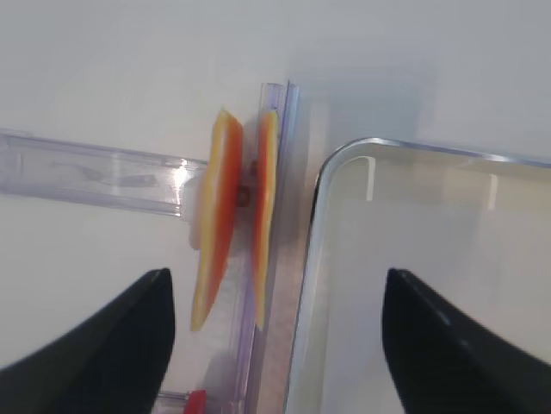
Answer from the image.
Of pixel (221, 323) and pixel (209, 171), the one in front from the camera's view is pixel (209, 171).
Judging by eye, pixel (378, 82) is 0.248 m from the camera.
From the lens, pixel (161, 281) is about 0.107 m away.
Pixel (290, 73) lies at roughly 0.247 m from the camera.
The real-world distance between pixel (378, 82) and pixel (209, 171) is approximately 0.138 m.
Measured from the camera, pixel (125, 269) is 0.261 m away.
